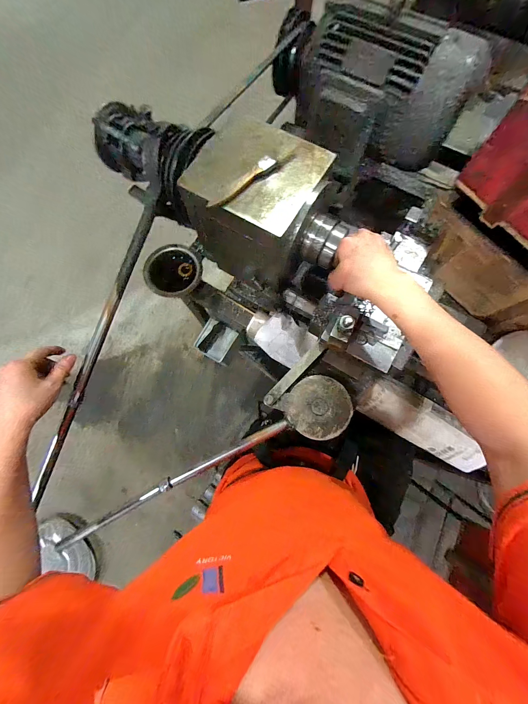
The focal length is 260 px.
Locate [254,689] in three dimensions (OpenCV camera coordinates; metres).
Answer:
(-0.005, 0.184, 0.142)

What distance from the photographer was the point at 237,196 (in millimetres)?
354

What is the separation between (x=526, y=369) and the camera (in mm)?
441

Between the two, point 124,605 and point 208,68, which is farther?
point 208,68

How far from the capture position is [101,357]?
1384mm

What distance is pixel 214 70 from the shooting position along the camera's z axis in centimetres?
156.6

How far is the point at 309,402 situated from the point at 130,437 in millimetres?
1215

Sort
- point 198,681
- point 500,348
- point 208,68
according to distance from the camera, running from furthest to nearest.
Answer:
point 208,68
point 500,348
point 198,681

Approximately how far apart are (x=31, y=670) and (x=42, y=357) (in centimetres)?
32.1

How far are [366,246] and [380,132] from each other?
0.346 m

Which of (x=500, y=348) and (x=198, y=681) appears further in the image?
(x=500, y=348)

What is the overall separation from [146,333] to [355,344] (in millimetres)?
1298

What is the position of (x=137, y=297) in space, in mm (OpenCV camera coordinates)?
(-703, -301, 1448)

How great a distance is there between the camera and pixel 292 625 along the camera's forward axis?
169 mm

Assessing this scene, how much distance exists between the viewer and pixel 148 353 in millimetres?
1401

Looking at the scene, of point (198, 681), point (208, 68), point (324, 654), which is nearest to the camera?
point (198, 681)

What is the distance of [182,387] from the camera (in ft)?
4.457

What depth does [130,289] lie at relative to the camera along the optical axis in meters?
1.421

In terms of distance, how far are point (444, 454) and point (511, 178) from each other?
51.7 cm

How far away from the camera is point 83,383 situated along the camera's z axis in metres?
0.417

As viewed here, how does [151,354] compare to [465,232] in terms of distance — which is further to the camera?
[151,354]

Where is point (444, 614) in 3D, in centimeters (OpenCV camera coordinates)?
(12.4, 18.1, 18.0)

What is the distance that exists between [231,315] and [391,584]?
0.565 m
